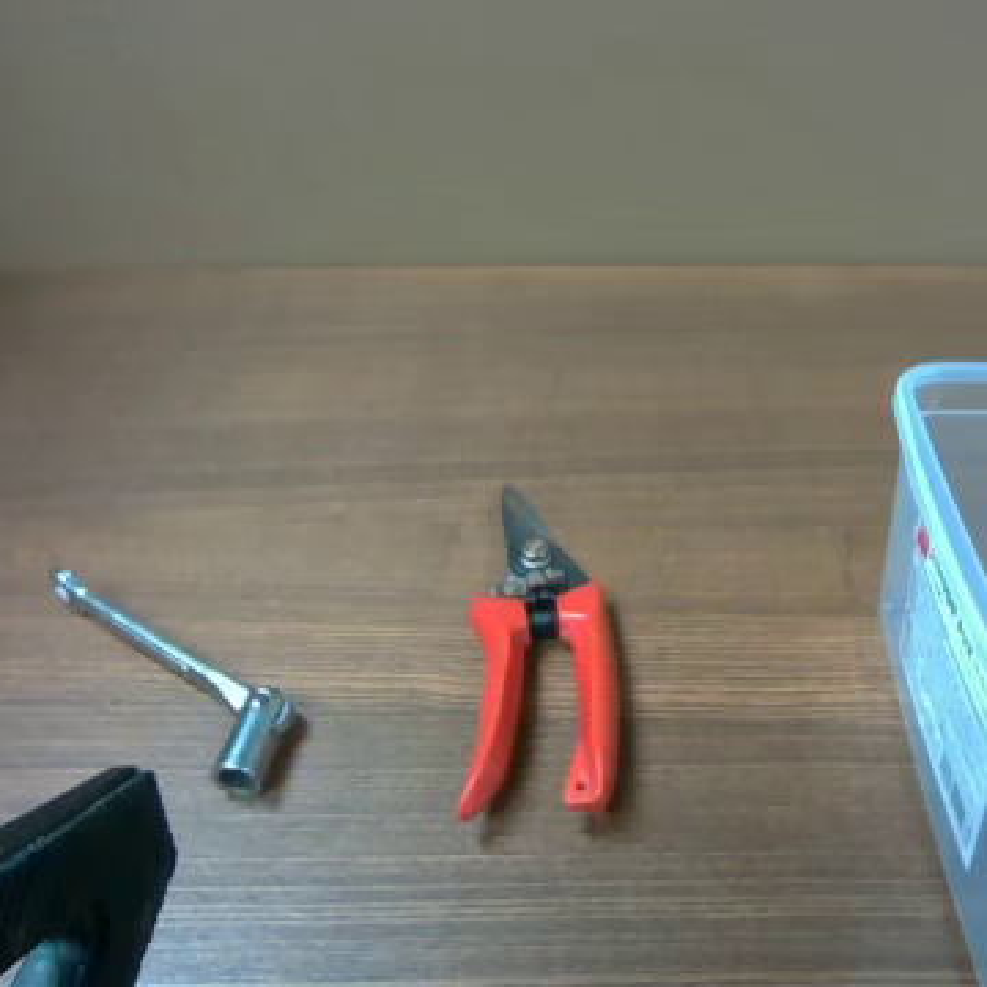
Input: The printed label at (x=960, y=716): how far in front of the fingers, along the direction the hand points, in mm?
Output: Close to 99 millimeters.
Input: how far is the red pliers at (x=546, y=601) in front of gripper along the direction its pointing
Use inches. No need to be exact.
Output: I'd say 9 inches.
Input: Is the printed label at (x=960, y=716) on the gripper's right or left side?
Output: Should be right.
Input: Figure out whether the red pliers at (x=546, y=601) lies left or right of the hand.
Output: Confirmed: left.
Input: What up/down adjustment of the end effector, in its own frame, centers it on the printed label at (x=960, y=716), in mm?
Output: The gripper should go 70 millimeters down.
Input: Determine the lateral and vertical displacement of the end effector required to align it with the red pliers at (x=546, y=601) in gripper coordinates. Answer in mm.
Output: Move 19 millimeters left and 113 millimeters down.
